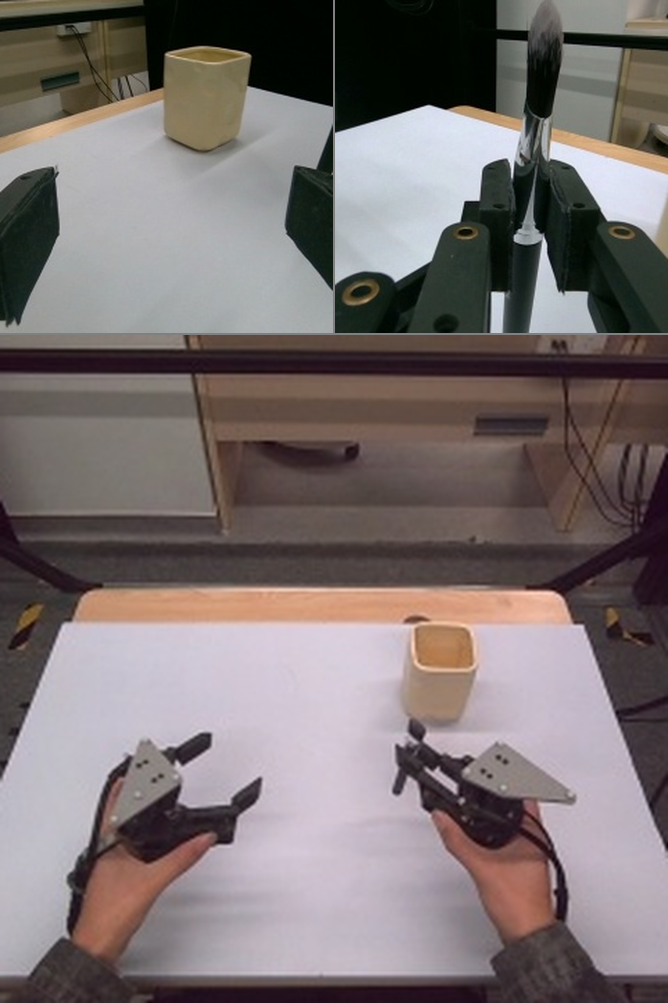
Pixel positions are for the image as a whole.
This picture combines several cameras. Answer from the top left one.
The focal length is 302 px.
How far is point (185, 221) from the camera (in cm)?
27.1
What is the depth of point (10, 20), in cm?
96.7
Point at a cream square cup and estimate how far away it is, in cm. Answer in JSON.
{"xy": [206, 98], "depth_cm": 33.2}
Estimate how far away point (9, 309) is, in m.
0.068
